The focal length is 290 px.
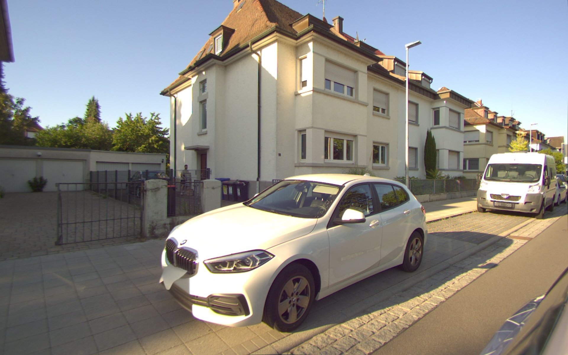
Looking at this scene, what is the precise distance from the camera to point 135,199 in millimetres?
6050

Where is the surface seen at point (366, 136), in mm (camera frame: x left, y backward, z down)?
(-4378, -14842, -1843)

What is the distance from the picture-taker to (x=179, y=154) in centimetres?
2008

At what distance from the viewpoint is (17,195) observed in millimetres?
15877

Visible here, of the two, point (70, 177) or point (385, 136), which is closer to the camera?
point (385, 136)

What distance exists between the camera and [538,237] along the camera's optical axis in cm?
729

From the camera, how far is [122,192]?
19.3ft

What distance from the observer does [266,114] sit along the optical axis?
504 inches

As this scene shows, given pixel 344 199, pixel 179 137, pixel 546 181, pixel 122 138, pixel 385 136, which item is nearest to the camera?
pixel 344 199

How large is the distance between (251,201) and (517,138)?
162 ft

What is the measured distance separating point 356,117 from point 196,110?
28.8 ft

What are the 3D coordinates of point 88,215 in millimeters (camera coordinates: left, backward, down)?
(6053, -9246, 1251)

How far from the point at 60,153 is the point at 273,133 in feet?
53.5

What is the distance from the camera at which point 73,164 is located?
2041 centimetres

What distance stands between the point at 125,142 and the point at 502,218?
112 feet

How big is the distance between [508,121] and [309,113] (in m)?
43.7

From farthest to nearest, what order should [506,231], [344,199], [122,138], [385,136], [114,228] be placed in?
[122,138] → [385,136] → [506,231] → [114,228] → [344,199]

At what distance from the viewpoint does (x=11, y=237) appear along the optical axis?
20.3ft

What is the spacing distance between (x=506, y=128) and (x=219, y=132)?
35859 millimetres

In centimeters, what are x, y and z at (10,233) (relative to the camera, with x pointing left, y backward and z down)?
(599, -652, 128)

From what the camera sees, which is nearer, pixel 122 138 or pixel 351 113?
pixel 351 113

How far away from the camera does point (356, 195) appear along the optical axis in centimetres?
423

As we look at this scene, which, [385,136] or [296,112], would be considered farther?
[385,136]
